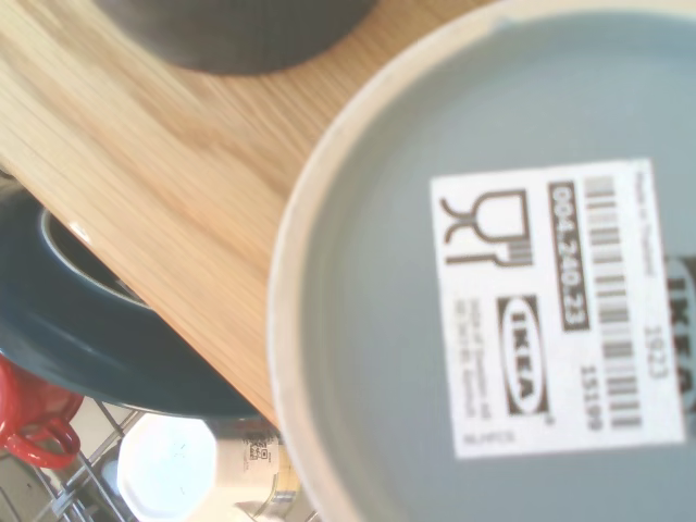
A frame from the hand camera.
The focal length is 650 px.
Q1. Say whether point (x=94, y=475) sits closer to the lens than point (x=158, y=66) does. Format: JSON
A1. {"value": false}

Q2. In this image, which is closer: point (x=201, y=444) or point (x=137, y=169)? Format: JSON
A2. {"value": "point (x=137, y=169)"}

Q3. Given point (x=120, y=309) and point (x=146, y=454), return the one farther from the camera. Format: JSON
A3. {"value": "point (x=146, y=454)"}

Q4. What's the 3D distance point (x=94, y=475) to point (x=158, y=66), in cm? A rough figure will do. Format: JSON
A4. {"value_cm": 38}

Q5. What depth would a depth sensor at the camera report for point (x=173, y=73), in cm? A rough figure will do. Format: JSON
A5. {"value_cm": 16}

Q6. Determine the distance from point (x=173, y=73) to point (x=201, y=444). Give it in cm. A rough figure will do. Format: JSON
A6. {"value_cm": 23}

